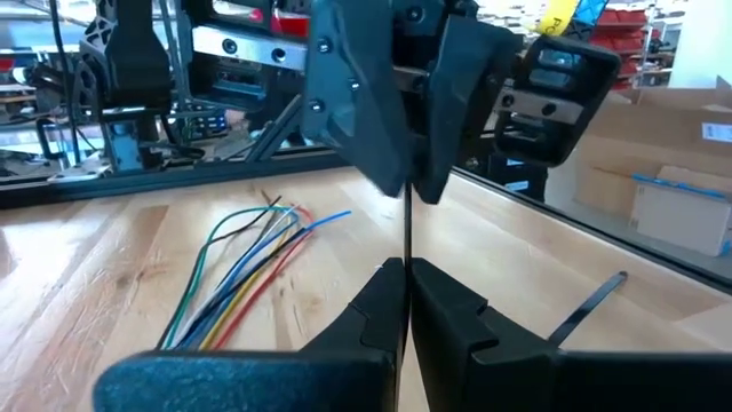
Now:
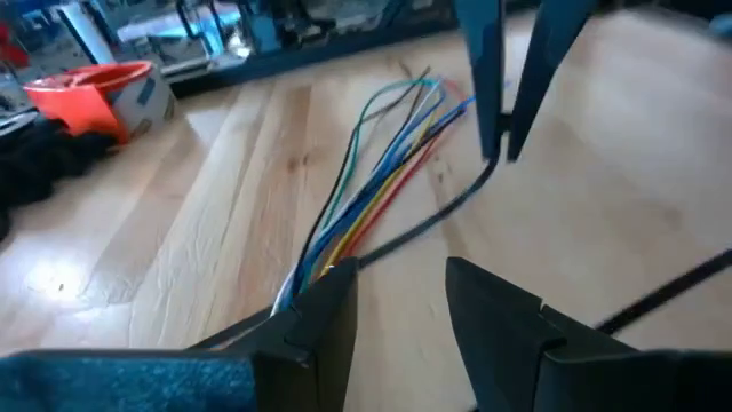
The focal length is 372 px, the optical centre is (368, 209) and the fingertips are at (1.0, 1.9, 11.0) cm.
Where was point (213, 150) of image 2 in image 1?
[25, 264]
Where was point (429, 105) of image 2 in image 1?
[280, 228]
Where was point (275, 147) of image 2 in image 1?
[108, 262]
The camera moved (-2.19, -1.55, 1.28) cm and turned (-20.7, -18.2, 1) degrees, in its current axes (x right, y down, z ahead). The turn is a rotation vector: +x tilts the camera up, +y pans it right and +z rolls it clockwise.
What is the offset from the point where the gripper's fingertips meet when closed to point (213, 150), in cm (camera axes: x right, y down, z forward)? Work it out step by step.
Same point in image 1: (25, 264)
Lens distortion: small, but the shift is too small to rely on once the turn is undone
Estimated depth ~ 32.2 cm
Right of the camera = (x - centre x) * depth / focal length = (213 - 368) * 32.2 / 372 = -13.4 cm
Down from the camera = (y - centre y) * depth / focal length = (150 - 209) * 32.2 / 372 = -5.1 cm
From the fingertips = (right, down, depth) - fingertips = (-13.4, -5.1, 32.2) - (1.0, 1.9, 11.0) = (-14.4, -7.0, 21.2) cm
Is that point where the fingertips would close? no
